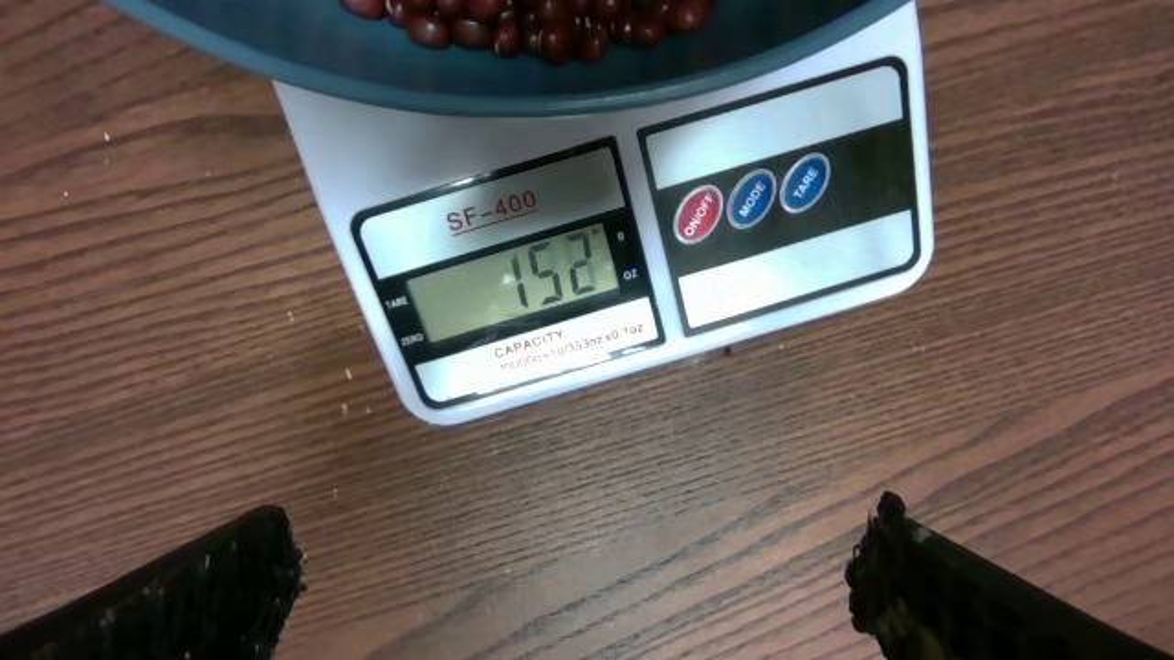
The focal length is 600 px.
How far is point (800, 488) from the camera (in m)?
0.193
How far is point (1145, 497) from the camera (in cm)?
20.3
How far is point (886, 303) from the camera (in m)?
0.182
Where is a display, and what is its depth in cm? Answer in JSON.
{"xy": [553, 272], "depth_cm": 15.5}
